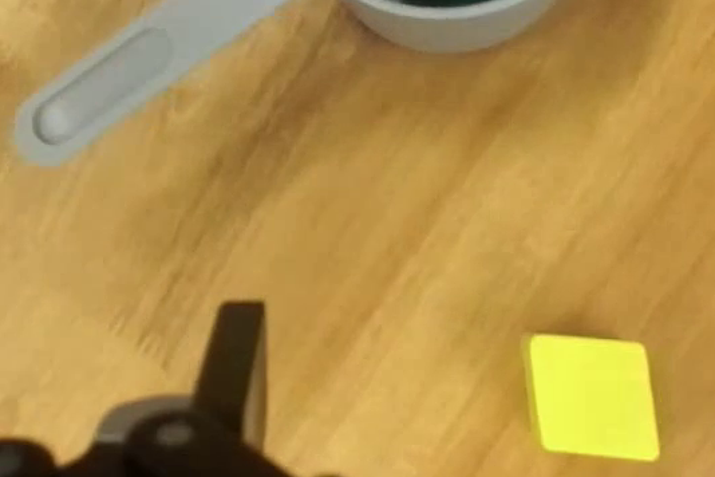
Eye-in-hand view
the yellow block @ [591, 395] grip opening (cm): 3
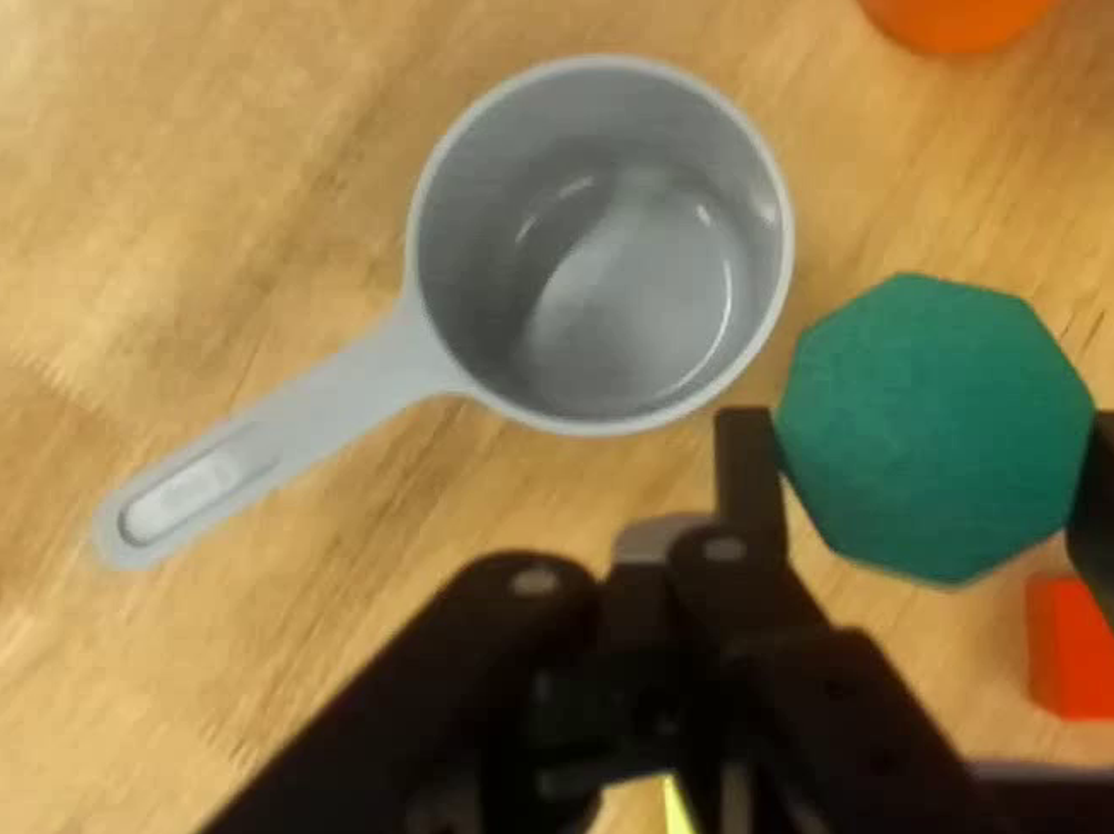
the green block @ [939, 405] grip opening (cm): 4
